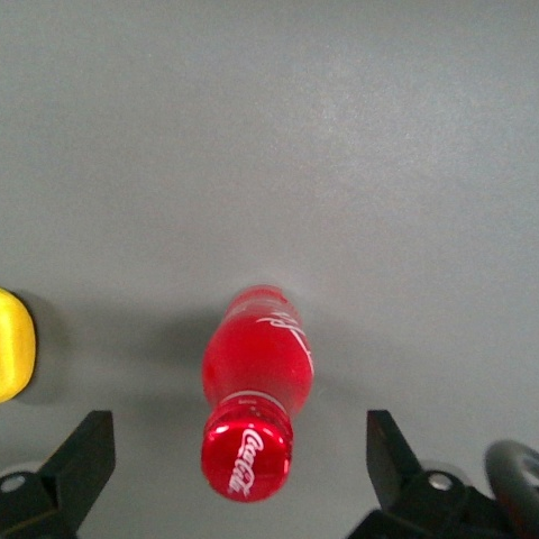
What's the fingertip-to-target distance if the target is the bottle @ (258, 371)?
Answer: About 1.9 cm from the bottle @ (258, 371).
